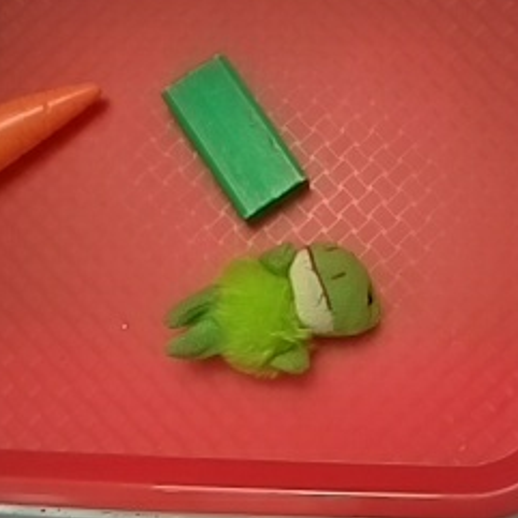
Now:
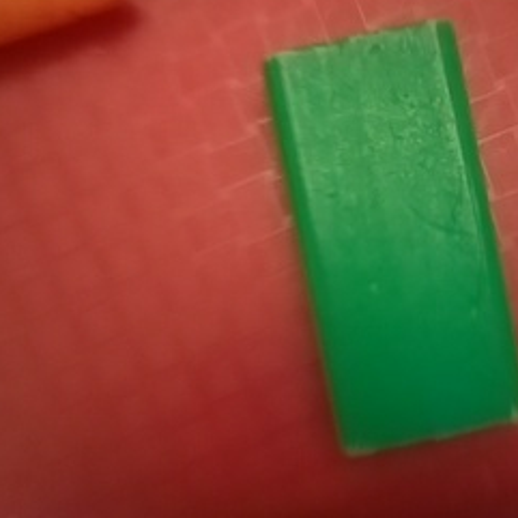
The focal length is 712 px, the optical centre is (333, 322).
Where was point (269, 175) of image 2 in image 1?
[180, 140]
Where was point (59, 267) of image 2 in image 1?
[109, 210]
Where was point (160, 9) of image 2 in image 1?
[115, 96]
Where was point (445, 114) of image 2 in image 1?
[234, 85]
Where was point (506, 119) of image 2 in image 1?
[265, 83]
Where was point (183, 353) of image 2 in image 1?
[172, 224]
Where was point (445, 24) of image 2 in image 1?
[222, 55]
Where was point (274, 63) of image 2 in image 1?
[165, 93]
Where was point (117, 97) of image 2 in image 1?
[110, 135]
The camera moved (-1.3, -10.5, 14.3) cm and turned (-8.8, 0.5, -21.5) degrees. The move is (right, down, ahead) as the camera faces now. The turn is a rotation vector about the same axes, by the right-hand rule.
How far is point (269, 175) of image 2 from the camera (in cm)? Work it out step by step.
Same point in image 1: (180, 140)
Lens distortion: small
With the camera's turn undone = (180, 140) rotated by (8.8, -0.5, 21.5) degrees = (268, -29)
Shift in y = -29 - 175 = -204 px
Pixels from centre = -29 - 322 = -351 px
Depth = (focal length × move down - pixels from centre × move ahead) / shift = (712 × (-10.5) - (-351) × 14.3) / (-204) = (-7476 - (-5019.3)) / (-204) = -2456.7 / (-204) = 12.0 cm
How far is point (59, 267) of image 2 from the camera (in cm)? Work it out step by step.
Same point in image 1: (109, 210)
Lens distortion: small
With the camera's turn undone = (109, 210) rotated by (8.8, -0.5, 21.5) degrees = (172, 16)
Shift in y = 16 - 267 = -251 px
Pixels from centre = 16 - 322 = -306 px
Depth = (focal length × move down - pixels from centre × move ahead) / shift = (712 × (-10.5) - (-306) × 14.3) / (-251) = (-7476 - (-4375.8)) / (-251) = -3100.2 / (-251) = 12.4 cm
